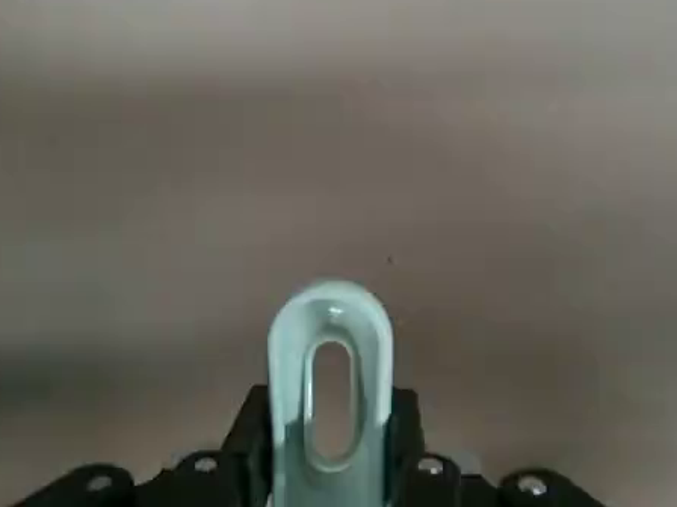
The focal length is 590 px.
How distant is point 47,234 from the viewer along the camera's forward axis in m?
0.395

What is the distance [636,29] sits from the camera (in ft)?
1.126

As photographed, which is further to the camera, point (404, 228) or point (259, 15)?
point (404, 228)

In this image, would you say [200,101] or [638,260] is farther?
[638,260]

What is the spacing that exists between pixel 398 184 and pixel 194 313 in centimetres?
16.6

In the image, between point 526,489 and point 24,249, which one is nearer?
point 526,489

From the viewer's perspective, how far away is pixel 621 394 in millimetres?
431

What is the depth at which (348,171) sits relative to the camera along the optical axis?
0.377m

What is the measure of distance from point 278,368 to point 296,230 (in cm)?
25.4

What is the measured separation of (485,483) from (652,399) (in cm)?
38.7

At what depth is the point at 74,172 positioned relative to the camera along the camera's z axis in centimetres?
38.0

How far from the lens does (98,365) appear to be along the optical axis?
0.428 m

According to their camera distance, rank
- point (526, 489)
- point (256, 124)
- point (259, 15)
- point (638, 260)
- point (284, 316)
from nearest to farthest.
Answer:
point (526, 489), point (284, 316), point (259, 15), point (256, 124), point (638, 260)

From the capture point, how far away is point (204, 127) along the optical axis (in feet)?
1.209

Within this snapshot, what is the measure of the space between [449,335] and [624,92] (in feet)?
0.652

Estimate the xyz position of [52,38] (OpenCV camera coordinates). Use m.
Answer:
(-0.171, -0.129, 0.352)

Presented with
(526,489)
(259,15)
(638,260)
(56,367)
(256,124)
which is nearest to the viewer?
(526,489)

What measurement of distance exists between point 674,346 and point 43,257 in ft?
1.468

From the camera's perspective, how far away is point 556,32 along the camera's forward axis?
0.345m

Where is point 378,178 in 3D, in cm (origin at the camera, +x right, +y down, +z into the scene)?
(2.6, -4.9, 37.8)

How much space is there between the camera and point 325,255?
0.397 meters

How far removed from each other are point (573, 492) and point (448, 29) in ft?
0.997

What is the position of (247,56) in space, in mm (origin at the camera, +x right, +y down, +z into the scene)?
(-55, -120, 354)
